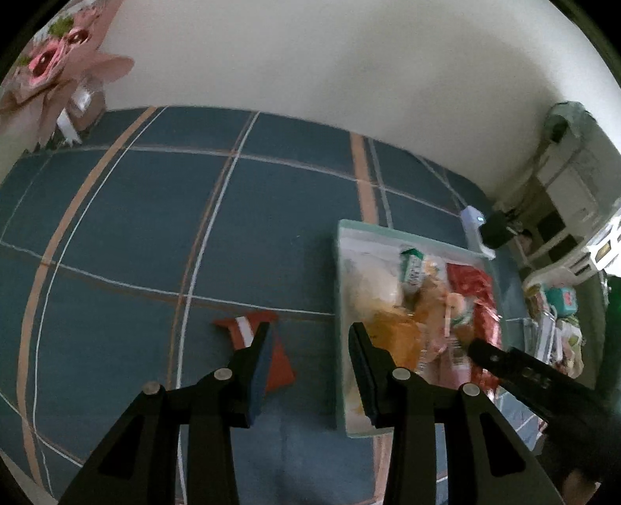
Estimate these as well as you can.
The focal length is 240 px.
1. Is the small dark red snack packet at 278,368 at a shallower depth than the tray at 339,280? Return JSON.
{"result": true}
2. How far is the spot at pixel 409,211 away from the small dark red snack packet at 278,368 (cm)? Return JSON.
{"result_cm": 31.3}
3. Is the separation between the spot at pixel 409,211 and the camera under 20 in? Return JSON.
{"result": true}
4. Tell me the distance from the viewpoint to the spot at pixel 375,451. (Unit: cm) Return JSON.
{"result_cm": 17.6}
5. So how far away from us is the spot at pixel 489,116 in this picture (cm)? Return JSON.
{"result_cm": 37.0}
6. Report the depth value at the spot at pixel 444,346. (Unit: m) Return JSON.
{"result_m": 0.208}
